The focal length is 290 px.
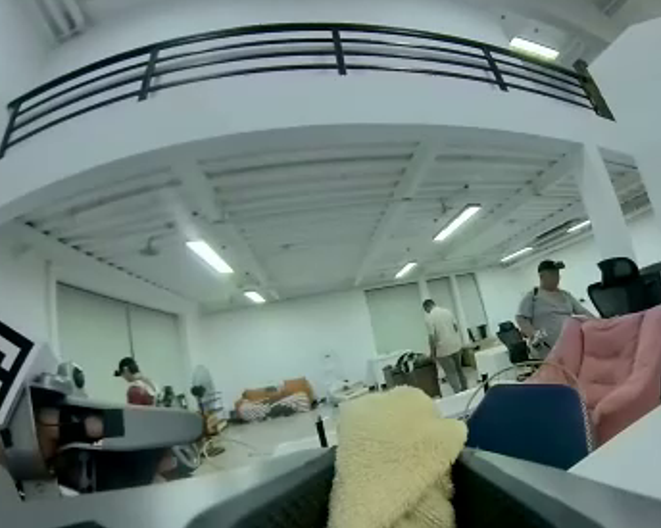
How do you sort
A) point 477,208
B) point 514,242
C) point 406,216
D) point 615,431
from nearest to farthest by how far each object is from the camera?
point 615,431 → point 477,208 → point 406,216 → point 514,242

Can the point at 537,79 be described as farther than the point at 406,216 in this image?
No

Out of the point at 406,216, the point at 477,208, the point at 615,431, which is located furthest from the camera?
the point at 406,216

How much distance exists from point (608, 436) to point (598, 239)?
219.2 centimetres

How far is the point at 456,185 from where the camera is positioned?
3270 millimetres

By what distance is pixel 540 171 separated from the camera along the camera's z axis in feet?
10.04

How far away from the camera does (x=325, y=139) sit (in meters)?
1.97

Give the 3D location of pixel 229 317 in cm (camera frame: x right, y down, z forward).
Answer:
(-222.7, 113.0, 633.6)

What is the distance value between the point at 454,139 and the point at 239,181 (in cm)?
188.0

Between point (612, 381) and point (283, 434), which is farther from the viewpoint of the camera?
point (283, 434)

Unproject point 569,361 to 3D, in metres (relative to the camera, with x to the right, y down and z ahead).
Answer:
(1.277, 0.514, 1.165)

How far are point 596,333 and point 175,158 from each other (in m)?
2.75

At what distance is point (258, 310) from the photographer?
639.6 centimetres

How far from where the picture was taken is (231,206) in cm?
305.7

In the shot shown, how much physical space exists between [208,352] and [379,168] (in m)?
5.38

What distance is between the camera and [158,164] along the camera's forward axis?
1893mm

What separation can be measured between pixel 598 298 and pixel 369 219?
3004 millimetres

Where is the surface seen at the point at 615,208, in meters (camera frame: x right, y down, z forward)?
(2.552, -0.621, 1.866)

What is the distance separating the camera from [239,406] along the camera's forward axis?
590.7 cm

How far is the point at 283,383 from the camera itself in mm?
6016

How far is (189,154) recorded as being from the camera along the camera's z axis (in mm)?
1879

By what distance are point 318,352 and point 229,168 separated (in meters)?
4.66

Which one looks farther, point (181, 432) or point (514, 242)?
point (514, 242)
